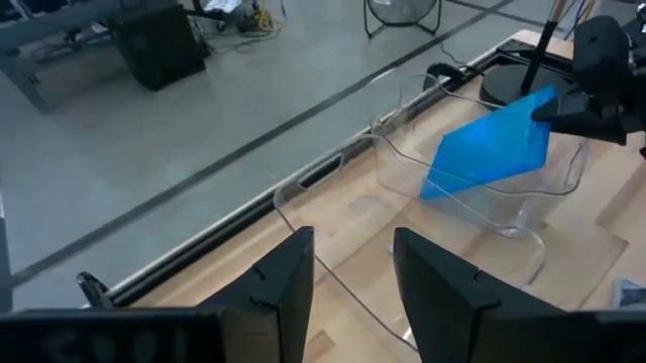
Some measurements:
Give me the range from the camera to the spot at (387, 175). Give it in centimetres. 56.4 cm
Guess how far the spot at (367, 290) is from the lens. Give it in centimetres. 42.3 cm
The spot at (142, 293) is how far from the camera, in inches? 16.9 in
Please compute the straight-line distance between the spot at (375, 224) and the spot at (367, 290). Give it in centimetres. 10.9 cm
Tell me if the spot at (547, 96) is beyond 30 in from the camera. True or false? false
